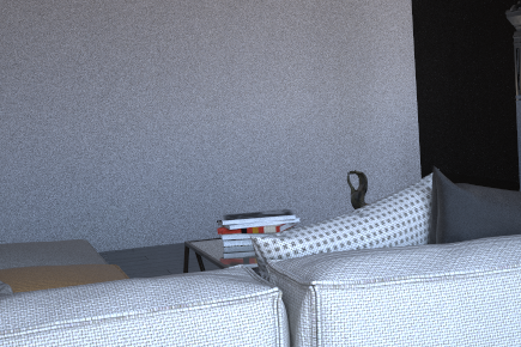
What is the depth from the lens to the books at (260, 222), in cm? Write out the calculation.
Edges: (221, 226), (299, 220)
True size across the line of sight ≈ 28.7 cm
Size in pixels = √((299 - 221)² + (226 - 220)²) = 78 px
Focal length ≈ 1060 px
Depth = focal length · true size / size in pixels = 1060 · 28.7 / 78 = 390.0 cm
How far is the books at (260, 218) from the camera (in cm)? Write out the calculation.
Edges: (221, 222), (295, 215)
True size across the line of sight ≈ 27.5 cm
Size in pixels = √((295 - 221)² + (222 - 215)²) = 74 px
Depth = focal length · true size / size in pixels = 1060 · 27.5 / 74 = 393.9 cm
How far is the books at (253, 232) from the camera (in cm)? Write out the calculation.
Edges: (217, 232), (290, 229)
True size across the line of sight ≈ 26.8 cm
Size in pixels = √((290 - 217)² + (232 - 229)²) = 73 px
Depth = focal length · true size / size in pixels = 1060 · 26.8 / 73 = 389.2 cm
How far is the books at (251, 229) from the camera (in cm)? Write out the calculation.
Edges: (217, 230), (290, 228)
True size across the line of sight ≈ 26.8 cm
Size in pixels = √((290 - 217)² + (230 - 228)²) = 73 px
Depth = focal length · true size / size in pixels = 1060 · 26.8 / 73 = 389.2 cm
